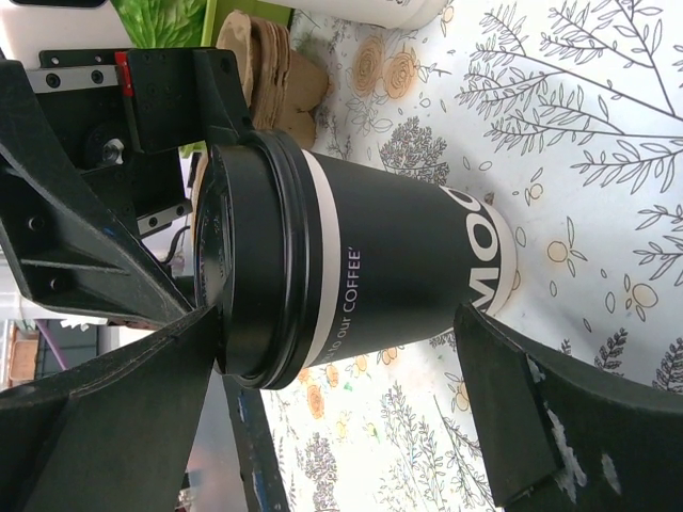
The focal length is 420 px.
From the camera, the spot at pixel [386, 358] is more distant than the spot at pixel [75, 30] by 7.0 centimetres.
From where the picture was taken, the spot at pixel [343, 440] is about 30.2 centimetres away.
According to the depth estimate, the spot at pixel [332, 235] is 12.1 centimetres from the camera.
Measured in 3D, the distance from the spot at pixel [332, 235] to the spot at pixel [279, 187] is 2.0 centimetres.
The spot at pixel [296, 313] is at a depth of 11.8 centimetres.
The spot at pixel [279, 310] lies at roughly 11.8 centimetres from the camera.
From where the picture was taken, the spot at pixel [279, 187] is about 11.9 centimetres away.
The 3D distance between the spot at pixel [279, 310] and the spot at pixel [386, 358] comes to 15.4 centimetres.
